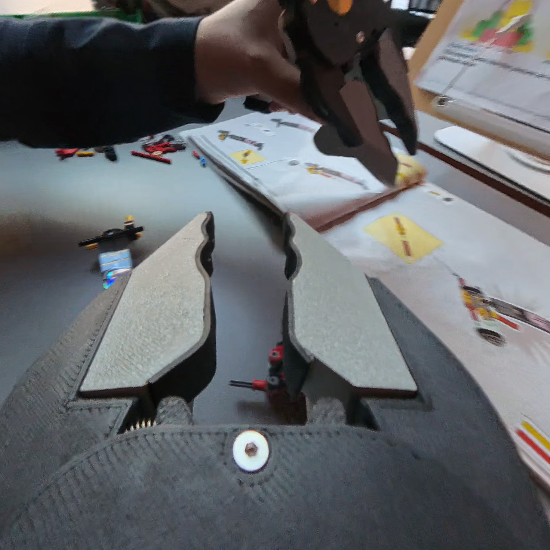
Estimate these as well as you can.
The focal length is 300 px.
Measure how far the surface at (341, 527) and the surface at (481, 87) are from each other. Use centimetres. Approximately 42.0 cm.
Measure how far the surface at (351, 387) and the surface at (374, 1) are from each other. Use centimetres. Approximately 24.0 cm.
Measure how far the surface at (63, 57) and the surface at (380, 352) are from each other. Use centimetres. Approximately 29.0 cm.
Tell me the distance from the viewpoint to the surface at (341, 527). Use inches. Around 1.9 in.
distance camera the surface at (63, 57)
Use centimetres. It's 19.9 cm away.
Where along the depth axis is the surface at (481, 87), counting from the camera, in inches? It's roughly 12.7 in from the lens.
